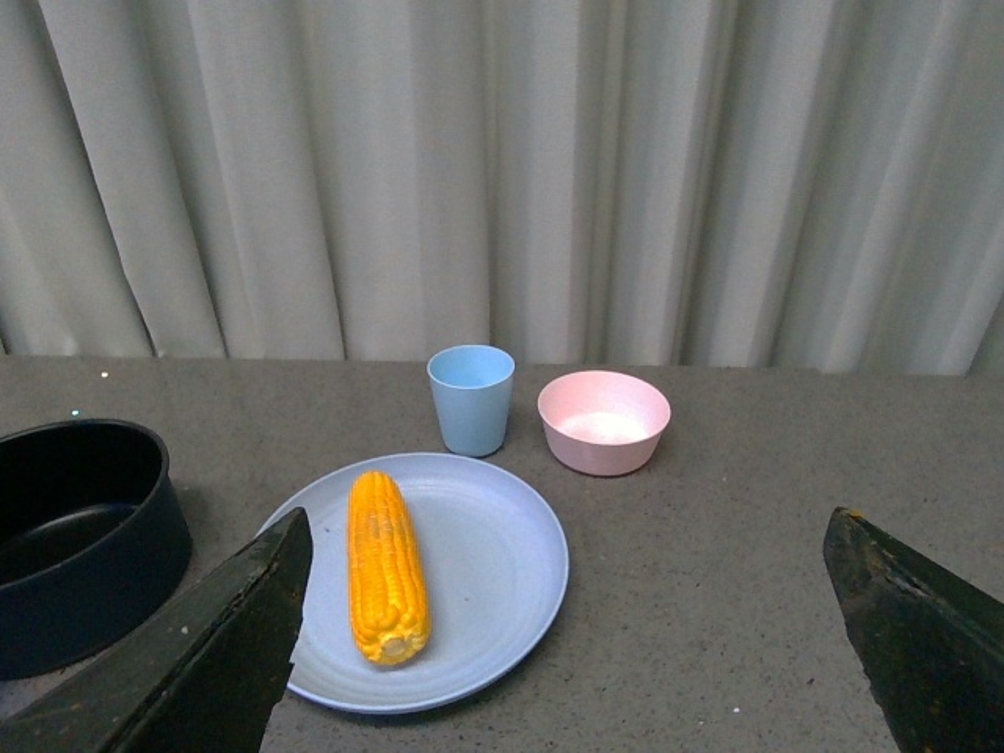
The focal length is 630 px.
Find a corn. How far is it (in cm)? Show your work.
Position in the image: (388, 600)
Edge pixels: (348, 572), (420, 562)
Size in the image = sqrt((420 - 348)**2 + (572 - 562)**2) = 73 px
Physical size ~ 4.6 cm
Depth = focal length * physical size / size in the image = 630 * 4.6 / 73 = 39.7 cm
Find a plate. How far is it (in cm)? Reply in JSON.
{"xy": [490, 534], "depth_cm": 48.2}
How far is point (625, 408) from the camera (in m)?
0.613
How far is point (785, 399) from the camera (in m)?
0.663
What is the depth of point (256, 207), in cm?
63.1
